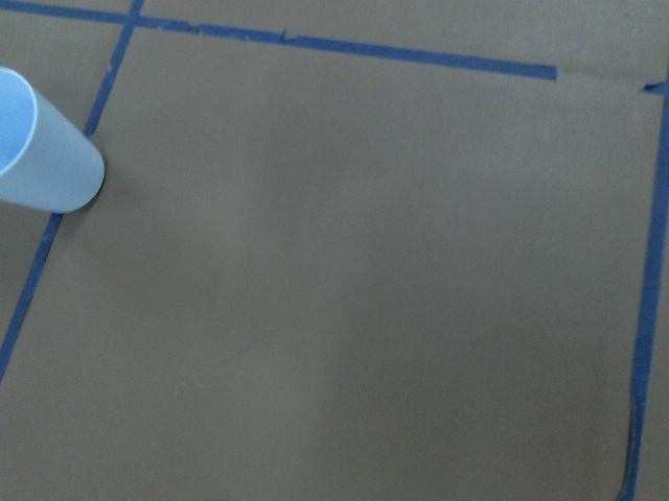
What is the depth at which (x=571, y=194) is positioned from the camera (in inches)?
11.91

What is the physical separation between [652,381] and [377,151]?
213mm

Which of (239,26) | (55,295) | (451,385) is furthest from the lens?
(239,26)

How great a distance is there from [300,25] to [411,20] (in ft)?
0.266

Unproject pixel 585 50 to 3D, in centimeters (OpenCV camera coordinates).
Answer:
(16.7, -13.3, 32.2)

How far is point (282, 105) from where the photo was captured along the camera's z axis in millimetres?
344

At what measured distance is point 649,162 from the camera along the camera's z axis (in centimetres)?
30.0

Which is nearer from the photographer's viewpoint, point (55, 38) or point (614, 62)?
point (614, 62)

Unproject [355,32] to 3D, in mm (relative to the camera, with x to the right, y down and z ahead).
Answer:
(15, -157, 350)

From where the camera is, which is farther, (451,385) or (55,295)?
(55,295)

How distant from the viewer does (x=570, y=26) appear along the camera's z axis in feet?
1.076

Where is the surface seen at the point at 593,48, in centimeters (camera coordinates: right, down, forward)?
(17.2, -13.4, 32.2)

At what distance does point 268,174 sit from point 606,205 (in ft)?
0.716

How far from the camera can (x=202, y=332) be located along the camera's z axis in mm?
315

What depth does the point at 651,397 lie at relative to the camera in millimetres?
270

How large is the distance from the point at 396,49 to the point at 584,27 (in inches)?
5.00

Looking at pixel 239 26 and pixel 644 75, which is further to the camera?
pixel 239 26

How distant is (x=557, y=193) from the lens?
0.997ft

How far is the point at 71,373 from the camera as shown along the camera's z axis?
0.321 meters

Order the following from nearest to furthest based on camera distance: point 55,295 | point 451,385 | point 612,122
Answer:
point 451,385, point 612,122, point 55,295

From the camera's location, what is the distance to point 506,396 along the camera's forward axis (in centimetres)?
28.1

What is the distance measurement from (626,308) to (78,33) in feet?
1.444

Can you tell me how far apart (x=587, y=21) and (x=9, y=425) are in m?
0.473
